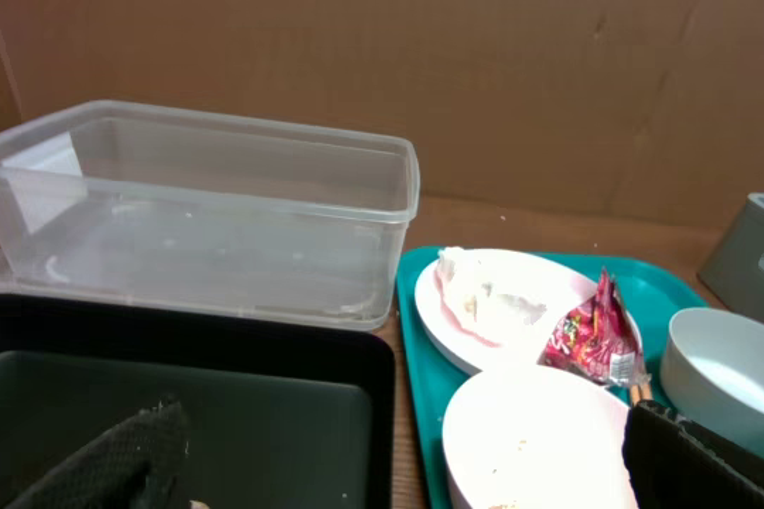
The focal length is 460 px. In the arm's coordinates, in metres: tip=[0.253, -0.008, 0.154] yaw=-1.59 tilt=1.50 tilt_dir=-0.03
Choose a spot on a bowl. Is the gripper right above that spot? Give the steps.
Bowl: pixel (750, 383)
Going straight down, the gripper lands: below the picture
Offset right in the picture: about 0.300 m
Offset up in the picture: about 0.198 m
Picture right, in the arm's axes = (cos(yaw), sin(yaw)) = (cos(-1.59), sin(-1.59)) = (-0.019, -1.000)
Picture up, in the arm's axes = (-sin(yaw), cos(yaw)) = (1.000, -0.019)
Move = offset right * picture right + offset up * picture up = 0.300 * (-0.019, -1.000) + 0.198 * (1.000, -0.019) = (0.192, -0.304) m
New position = tip + move = (0.253, -0.008) + (0.192, -0.304) = (0.445, -0.312) m
Length of the move = sqrt(0.192^2 + (-0.304)^2) = 0.360 m
Lined up (within 0.02 m)? 0.360 >= 0.02, so no
